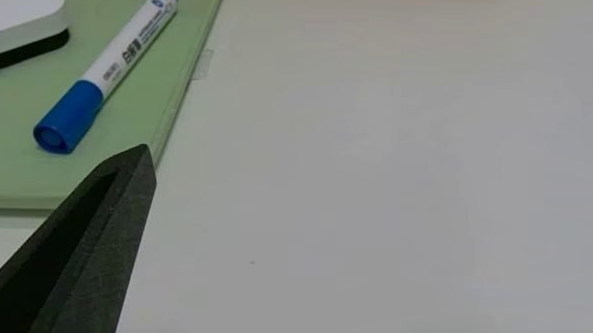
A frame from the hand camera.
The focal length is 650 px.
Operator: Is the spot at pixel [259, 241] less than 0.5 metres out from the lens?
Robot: yes
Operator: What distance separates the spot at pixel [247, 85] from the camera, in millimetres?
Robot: roughly 330 millimetres
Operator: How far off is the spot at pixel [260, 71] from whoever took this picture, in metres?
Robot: roughly 0.339 metres
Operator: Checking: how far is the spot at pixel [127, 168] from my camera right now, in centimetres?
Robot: roughly 11.1 centimetres
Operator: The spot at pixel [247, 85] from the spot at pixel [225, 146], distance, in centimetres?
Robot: roughly 4.9 centimetres
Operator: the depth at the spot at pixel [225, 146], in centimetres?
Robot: roughly 29.4 centimetres
